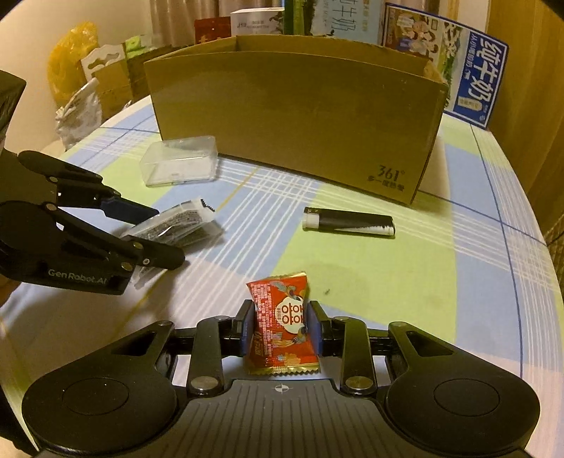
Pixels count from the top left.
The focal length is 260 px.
> Tell me how far into the scene pixel (240, 279) sits, measured from the camera. A rough figure will do. Don't use digits.
Nineteen centimetres.
> What's the additional depth of pixel (209, 120) compared with pixel (311, 315)? A rough figure will do. Don't use digits.
Fifteen centimetres.
> Find the real distance, not the image one, between pixel (287, 100) and pixel (311, 315). A rough figure will do. Don't use digits.
Nineteen centimetres.
> I want to know how far pixel (472, 86) is from pixel (154, 352). A rough figure will do. Don't use digits.
Sixty-six centimetres.
> Next: pixel (154, 352) or pixel (472, 86), which is closer to the camera?
Pixel (154, 352).
